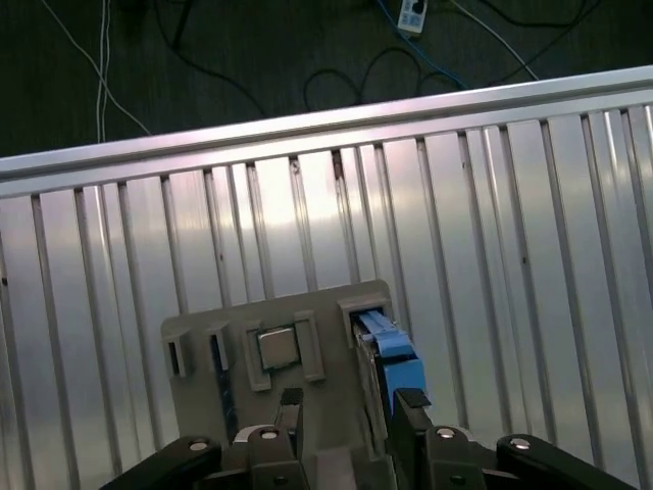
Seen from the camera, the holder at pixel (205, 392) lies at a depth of 35.9 centimeters.
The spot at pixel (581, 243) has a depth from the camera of 37.8 centimeters.
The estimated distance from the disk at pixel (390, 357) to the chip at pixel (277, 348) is 16.1 centimeters.
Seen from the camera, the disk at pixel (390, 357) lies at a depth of 21.3 centimeters.
